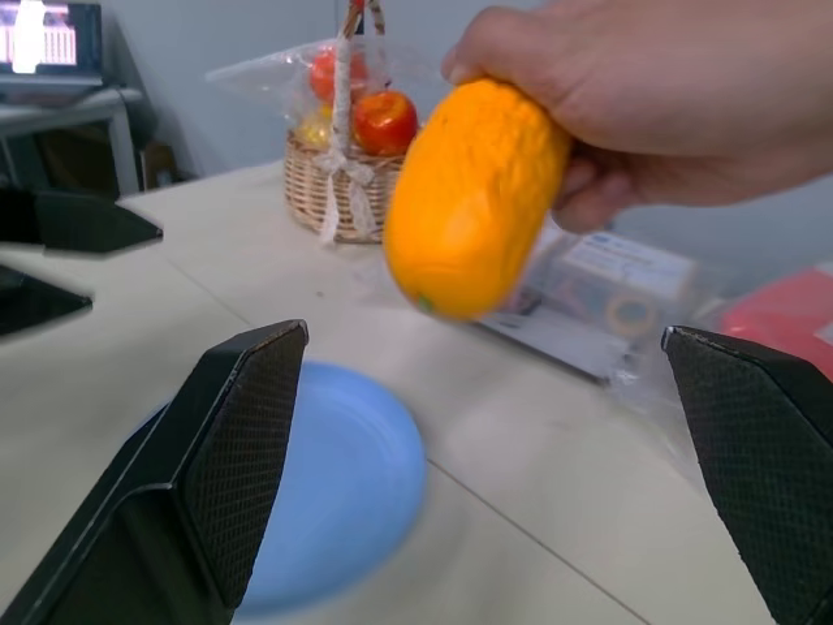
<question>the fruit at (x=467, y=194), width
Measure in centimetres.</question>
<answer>4.6 cm</answer>
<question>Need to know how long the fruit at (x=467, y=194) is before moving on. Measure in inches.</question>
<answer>2.8 in</answer>
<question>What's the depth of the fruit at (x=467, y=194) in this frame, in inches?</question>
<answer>5.6 in</answer>
